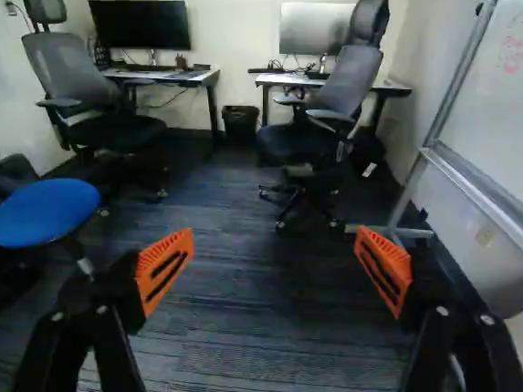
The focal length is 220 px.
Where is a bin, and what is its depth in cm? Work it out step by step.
Location: (239, 124)
Edges: (240, 106), (240, 143)
Size in the image = 143 - 106 = 37 px
Actual size ≈ 38.7 cm
Depth = focal length · actual size / size in the image = 220 · 38.7 / 37 = 230.1 cm
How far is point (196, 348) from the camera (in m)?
0.890
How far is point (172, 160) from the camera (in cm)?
211.9
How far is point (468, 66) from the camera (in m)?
0.811
